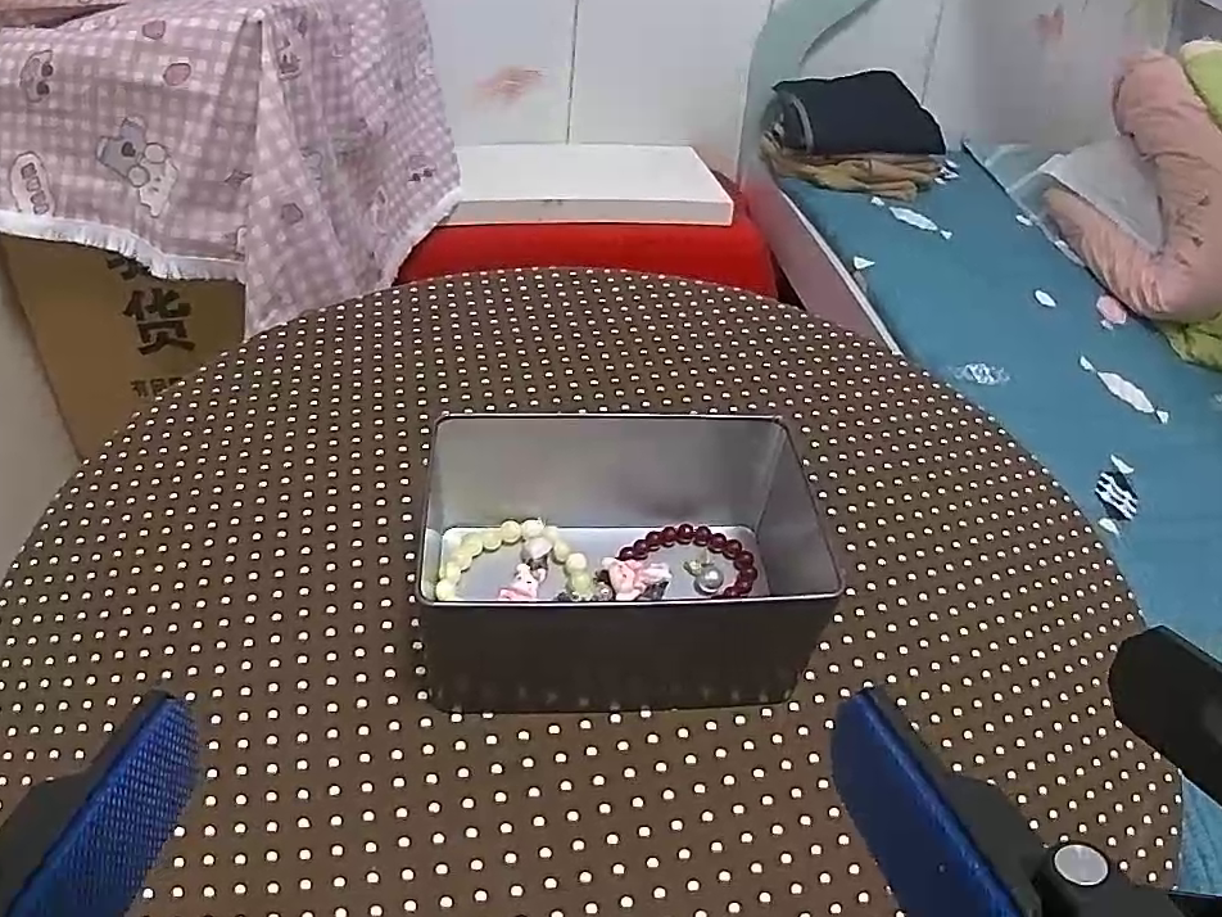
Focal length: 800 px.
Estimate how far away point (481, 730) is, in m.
0.29
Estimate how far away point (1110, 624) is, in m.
0.32
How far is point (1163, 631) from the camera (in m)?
0.10
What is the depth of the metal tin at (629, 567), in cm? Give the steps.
True size ≈ 11.5 cm
Edge pixels: (629, 415), (629, 708)
Size in pixels = 708 − 415 = 293 px
Distance from the camera = focal length × true size ÷ size in pixels = 800 × 11.5 ÷ 293 = 31.4 cm
